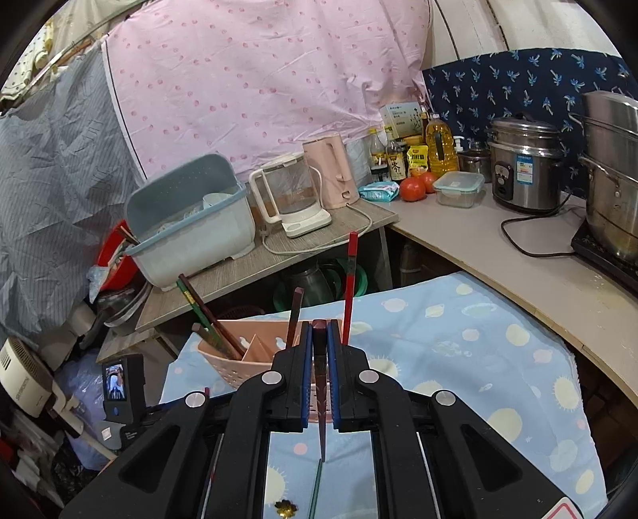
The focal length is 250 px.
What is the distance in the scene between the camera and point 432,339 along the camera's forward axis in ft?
1.187

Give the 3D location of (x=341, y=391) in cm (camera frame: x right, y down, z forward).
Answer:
(0.6, 3.8, 7.1)

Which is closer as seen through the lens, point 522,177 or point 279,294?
point 522,177

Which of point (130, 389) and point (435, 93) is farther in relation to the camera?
point (435, 93)

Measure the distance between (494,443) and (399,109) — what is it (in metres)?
1.211

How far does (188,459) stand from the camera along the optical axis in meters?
0.039

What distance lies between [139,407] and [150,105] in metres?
0.913

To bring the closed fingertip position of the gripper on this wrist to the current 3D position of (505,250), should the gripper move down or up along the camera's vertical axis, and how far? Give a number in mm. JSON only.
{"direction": "up", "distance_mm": 77}

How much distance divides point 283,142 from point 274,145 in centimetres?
3.8

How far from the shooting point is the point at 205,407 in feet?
0.188

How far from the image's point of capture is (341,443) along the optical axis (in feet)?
0.861

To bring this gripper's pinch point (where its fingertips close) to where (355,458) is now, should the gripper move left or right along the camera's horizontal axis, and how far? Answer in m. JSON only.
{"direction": "right", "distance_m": 0.041}

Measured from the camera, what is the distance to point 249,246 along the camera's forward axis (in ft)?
2.322

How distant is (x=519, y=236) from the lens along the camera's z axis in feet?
1.459

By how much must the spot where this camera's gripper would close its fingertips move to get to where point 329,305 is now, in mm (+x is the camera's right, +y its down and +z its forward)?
(17, 40, 385)

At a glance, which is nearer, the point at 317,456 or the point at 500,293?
the point at 317,456

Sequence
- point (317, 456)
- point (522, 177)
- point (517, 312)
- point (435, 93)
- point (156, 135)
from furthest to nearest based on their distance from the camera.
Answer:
point (435, 93) → point (156, 135) → point (522, 177) → point (517, 312) → point (317, 456)

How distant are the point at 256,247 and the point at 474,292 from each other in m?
0.589

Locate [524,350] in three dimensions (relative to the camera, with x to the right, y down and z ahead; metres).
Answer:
(0.320, 0.128, 0.274)

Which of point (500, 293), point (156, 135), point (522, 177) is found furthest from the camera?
point (156, 135)

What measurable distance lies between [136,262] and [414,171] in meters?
1.009

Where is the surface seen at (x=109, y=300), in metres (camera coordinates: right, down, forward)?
(-0.711, 0.108, 0.600)

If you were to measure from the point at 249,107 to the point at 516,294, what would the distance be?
94.1 centimetres

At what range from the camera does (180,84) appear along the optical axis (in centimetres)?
57.8

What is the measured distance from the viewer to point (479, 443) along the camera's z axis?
0.142 ft

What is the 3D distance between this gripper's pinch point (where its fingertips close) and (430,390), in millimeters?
255

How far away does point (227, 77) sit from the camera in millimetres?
632
